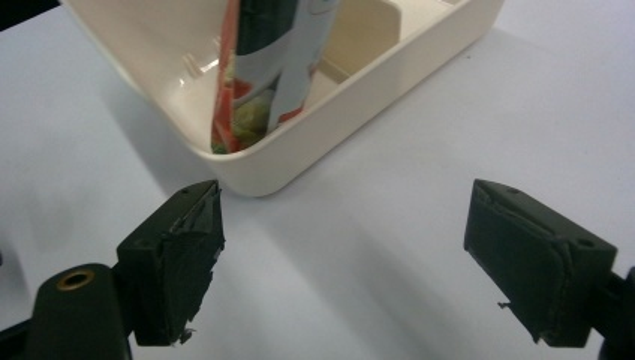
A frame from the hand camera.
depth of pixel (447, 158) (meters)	0.180
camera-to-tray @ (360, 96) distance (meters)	0.162
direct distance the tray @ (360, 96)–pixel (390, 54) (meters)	0.024
